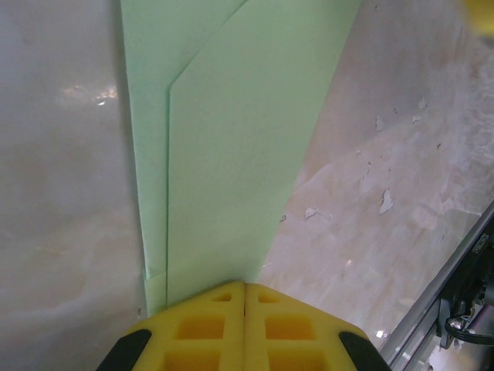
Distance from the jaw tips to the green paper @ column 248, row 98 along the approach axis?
About 0.013 m.
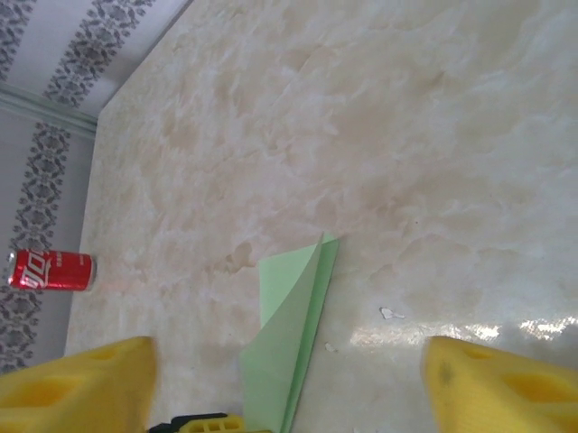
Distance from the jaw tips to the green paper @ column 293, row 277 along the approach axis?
About 0.167 m.
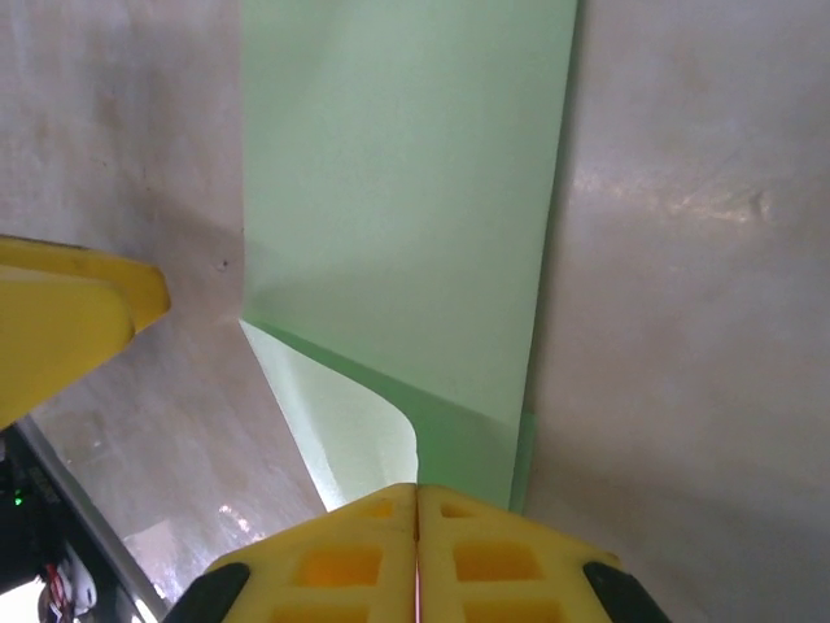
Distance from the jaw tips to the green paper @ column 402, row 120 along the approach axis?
About 0.049 m.
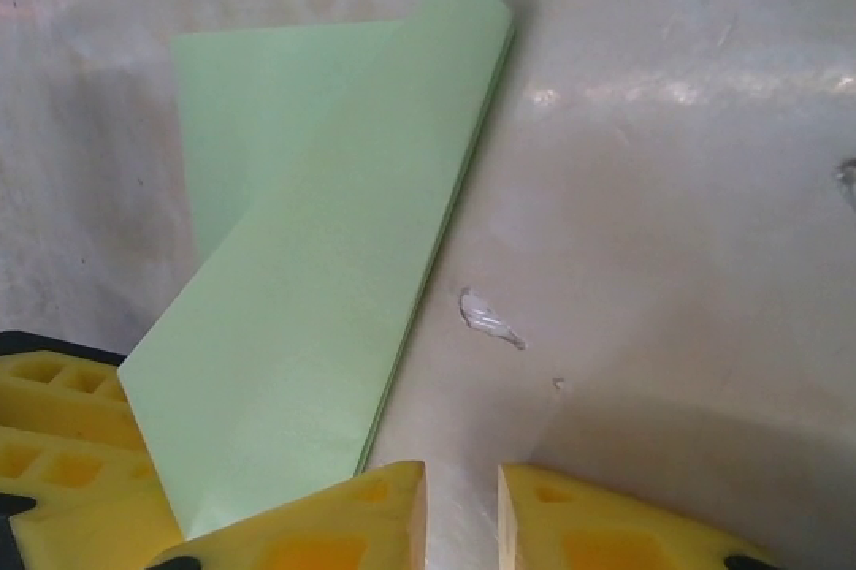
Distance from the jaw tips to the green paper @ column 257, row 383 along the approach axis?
About 0.024 m.
